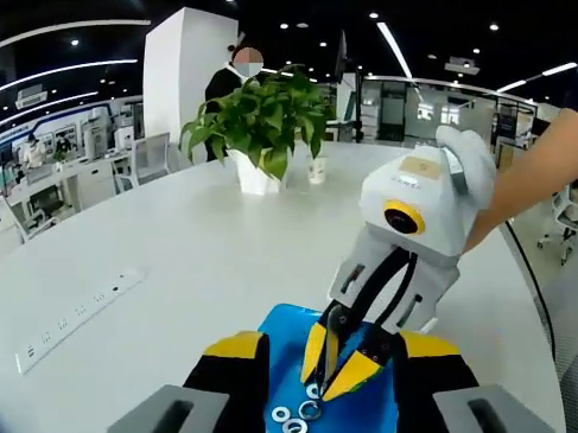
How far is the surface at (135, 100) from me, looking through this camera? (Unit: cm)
approx. 467.1 cm
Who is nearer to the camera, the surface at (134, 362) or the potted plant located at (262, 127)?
the surface at (134, 362)
